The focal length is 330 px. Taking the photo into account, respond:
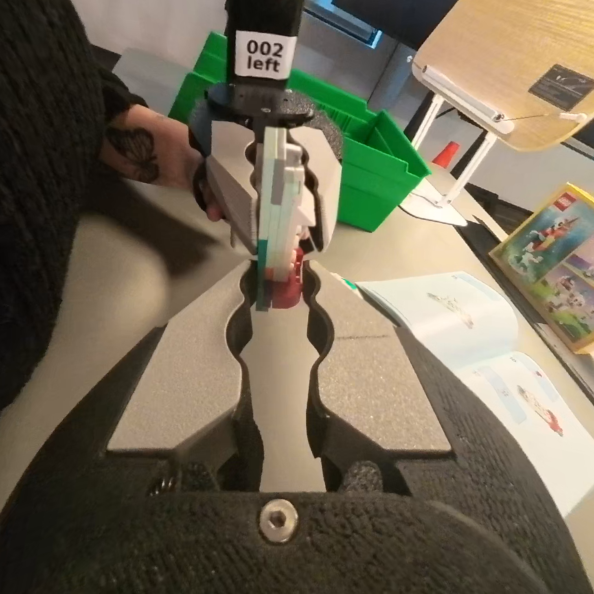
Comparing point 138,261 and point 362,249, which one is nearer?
point 138,261

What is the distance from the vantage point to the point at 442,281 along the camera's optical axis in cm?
39.4

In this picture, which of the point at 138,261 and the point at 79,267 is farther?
the point at 138,261

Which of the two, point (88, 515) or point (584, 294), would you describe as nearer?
point (88, 515)

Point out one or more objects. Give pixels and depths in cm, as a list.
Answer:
- assembly (273, 198): 9.9 cm
- wooden stand (525, 29): 48.8 cm
- yellow Lego box (588, 274): 44.9 cm

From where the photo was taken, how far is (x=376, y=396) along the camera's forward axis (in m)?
0.076

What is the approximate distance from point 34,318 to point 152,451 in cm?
8.8

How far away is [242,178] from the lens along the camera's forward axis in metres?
0.160

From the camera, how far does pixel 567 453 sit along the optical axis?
31.3cm

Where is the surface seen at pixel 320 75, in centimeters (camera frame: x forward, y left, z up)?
(263.5, -18.0, 180.5)

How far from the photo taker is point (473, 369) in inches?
13.14

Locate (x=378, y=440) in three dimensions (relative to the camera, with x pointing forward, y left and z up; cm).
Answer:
(6.7, -1.6, -2.8)

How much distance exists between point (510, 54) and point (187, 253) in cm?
56.3

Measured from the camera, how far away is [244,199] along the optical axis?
154 mm

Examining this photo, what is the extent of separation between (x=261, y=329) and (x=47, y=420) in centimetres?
14.5

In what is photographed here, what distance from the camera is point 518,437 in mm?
300

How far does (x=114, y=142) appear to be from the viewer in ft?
0.866

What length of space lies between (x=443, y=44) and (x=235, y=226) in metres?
0.653
